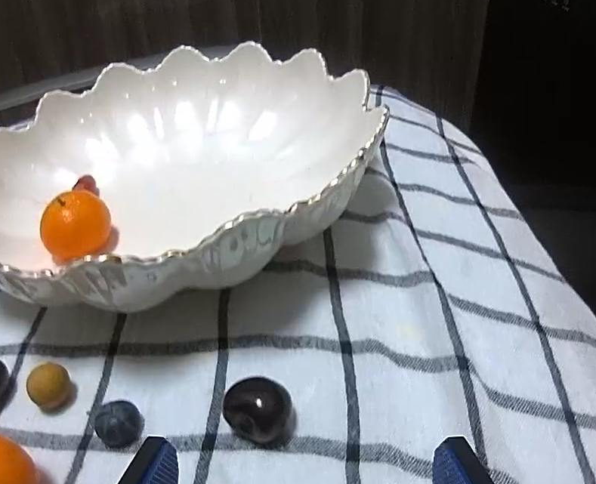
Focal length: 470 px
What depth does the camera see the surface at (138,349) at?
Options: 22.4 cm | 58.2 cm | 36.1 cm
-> 22.4 cm
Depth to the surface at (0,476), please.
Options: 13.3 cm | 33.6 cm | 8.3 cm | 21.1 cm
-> 13.3 cm
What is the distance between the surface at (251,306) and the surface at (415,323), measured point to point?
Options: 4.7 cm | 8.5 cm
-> 8.5 cm
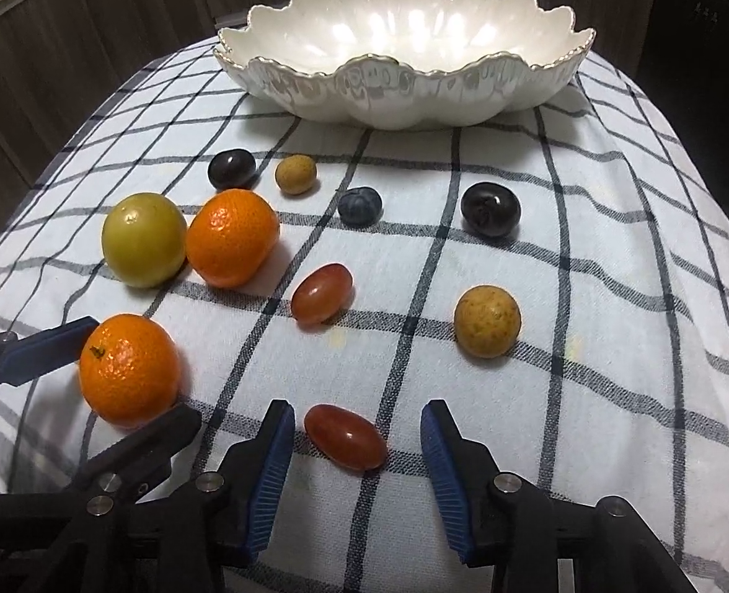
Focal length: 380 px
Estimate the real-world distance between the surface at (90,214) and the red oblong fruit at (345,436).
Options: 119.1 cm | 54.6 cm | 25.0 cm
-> 25.0 cm
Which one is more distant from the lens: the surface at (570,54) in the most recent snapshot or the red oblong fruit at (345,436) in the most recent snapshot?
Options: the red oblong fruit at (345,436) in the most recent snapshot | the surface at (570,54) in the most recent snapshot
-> the surface at (570,54) in the most recent snapshot
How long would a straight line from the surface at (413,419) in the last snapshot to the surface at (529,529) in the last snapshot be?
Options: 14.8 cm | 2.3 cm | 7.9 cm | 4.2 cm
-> 7.9 cm
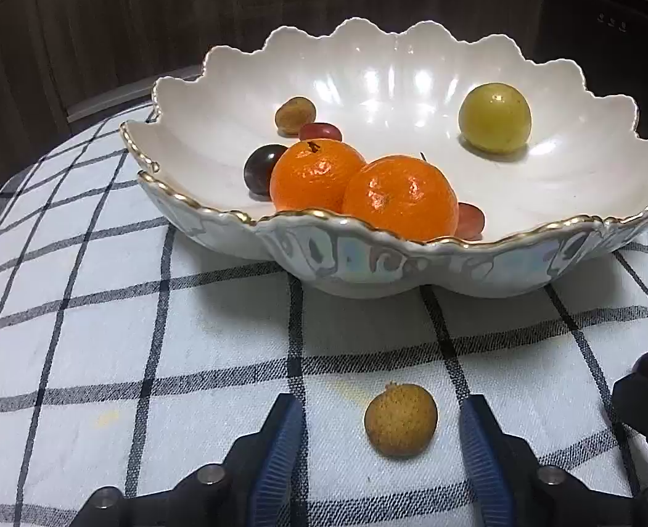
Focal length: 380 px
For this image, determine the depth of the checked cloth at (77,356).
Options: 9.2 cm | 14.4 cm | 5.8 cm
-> 14.4 cm
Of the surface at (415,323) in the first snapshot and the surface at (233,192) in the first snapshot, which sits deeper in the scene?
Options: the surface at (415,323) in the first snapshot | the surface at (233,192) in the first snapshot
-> the surface at (233,192) in the first snapshot
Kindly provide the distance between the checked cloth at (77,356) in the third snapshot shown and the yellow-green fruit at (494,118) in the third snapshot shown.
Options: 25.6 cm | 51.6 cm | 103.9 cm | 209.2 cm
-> 25.6 cm
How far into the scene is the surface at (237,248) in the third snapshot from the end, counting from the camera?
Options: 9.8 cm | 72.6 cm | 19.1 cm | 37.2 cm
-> 19.1 cm
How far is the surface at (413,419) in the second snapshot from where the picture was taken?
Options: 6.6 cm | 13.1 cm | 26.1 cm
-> 13.1 cm
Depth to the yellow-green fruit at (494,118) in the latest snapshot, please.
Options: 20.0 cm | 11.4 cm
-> 20.0 cm
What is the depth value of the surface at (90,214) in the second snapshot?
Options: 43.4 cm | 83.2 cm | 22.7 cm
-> 22.7 cm
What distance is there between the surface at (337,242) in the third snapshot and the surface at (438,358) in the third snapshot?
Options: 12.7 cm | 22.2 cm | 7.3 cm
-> 7.3 cm
